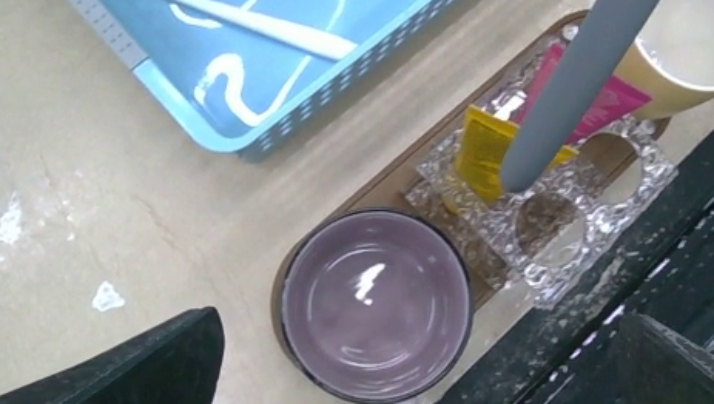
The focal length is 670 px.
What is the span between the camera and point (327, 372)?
313 mm

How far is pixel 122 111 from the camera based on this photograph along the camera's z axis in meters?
0.431

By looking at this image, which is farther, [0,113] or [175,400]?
[0,113]

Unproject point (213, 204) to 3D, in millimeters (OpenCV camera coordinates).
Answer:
(-86, 2, 424)

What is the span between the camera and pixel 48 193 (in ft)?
1.385

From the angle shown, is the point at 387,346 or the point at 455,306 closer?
the point at 455,306

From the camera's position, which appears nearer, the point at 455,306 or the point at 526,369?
the point at 455,306

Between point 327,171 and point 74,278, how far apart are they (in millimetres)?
160

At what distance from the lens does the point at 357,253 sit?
358 millimetres

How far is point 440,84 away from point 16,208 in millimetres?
268

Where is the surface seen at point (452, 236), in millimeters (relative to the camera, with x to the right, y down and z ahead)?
(56, 20, 379)

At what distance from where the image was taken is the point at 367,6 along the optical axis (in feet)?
1.452

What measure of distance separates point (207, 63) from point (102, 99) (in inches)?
2.59

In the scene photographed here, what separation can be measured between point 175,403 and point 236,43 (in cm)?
34.1

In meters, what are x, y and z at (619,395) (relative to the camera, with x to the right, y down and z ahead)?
(0.170, 0.126, 0.410)

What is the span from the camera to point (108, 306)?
1.358ft

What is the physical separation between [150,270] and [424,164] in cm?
19.1

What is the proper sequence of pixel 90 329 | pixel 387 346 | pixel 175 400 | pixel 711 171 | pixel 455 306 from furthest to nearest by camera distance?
pixel 711 171 > pixel 90 329 > pixel 387 346 > pixel 455 306 > pixel 175 400

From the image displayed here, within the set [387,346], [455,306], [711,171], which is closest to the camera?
[455,306]

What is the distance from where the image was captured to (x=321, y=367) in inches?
12.25

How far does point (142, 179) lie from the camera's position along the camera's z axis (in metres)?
0.425

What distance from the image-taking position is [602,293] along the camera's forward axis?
0.426 meters

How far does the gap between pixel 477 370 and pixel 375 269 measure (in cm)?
10.7
